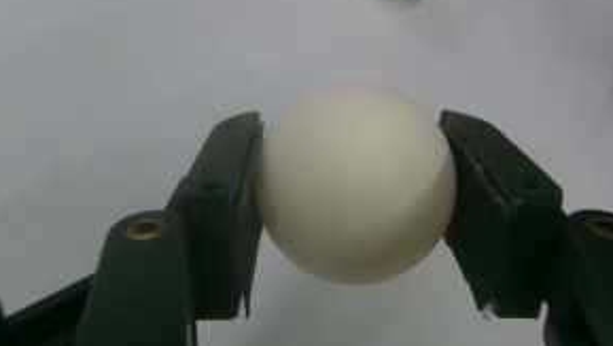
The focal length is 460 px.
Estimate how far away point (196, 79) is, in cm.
20.3
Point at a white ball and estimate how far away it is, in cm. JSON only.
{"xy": [357, 166], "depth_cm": 7.0}
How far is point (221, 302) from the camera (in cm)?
7.2
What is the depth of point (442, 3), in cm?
27.2
